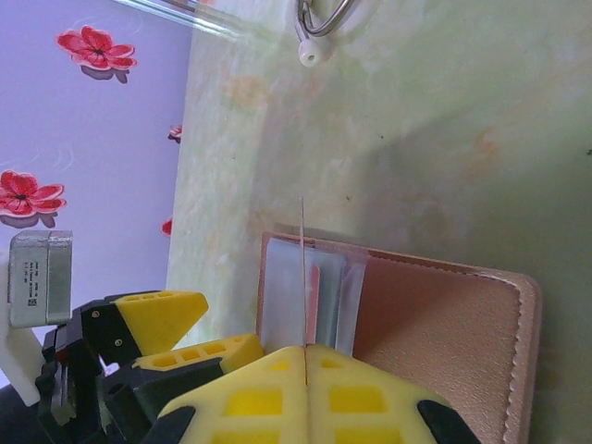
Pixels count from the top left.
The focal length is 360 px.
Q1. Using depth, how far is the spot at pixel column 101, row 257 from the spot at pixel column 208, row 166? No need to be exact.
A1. Roughly 13 inches in a straight line.

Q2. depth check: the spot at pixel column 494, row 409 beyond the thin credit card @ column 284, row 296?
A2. No.

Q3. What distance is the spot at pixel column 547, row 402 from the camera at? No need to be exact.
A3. Roughly 3 inches from the viewpoint.

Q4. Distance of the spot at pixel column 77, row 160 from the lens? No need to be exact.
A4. 23 inches, roughly.

